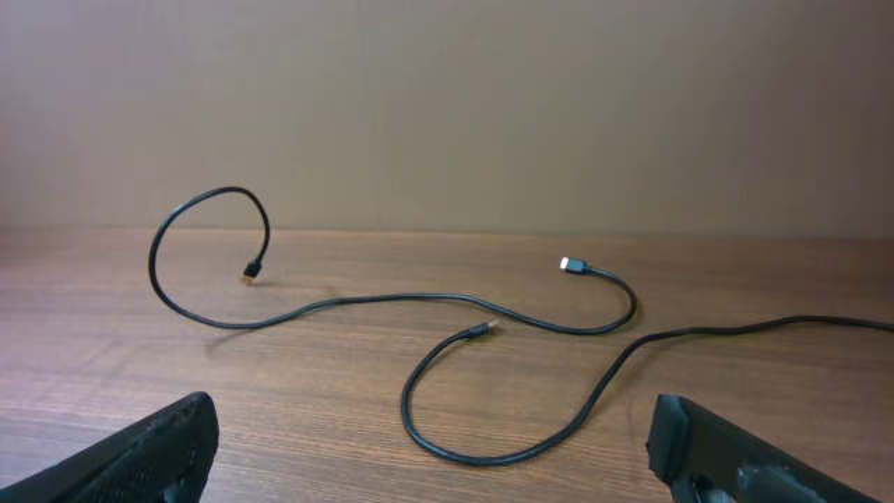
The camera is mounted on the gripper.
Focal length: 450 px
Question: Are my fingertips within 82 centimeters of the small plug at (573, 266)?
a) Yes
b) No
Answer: a

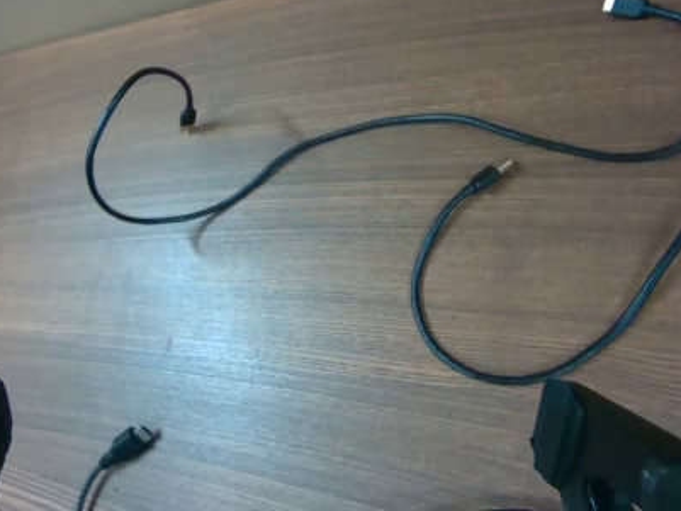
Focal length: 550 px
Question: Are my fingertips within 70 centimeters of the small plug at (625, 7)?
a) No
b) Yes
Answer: b

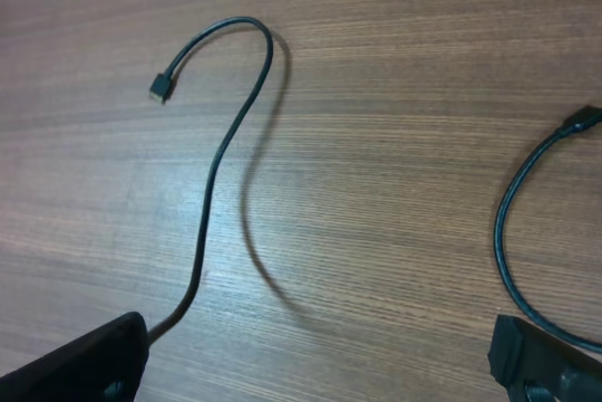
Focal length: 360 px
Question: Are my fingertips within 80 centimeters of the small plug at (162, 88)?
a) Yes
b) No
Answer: a

